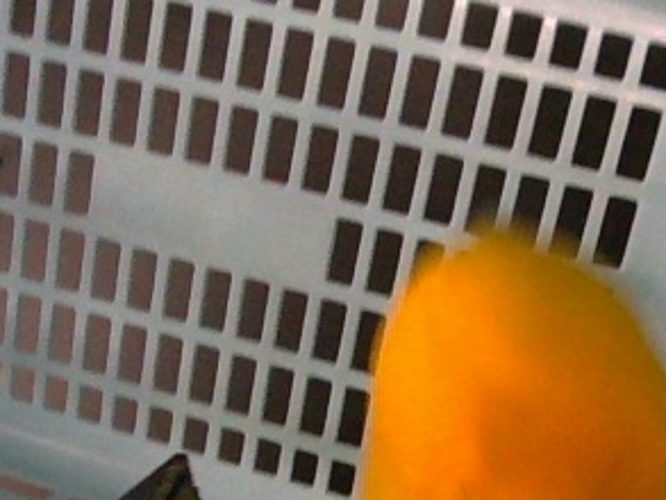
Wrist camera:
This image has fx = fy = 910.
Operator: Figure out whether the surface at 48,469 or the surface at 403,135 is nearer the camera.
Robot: The surface at 403,135
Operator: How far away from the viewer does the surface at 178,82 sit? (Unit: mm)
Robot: Roughly 301 mm
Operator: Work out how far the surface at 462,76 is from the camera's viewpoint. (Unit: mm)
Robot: Roughly 273 mm
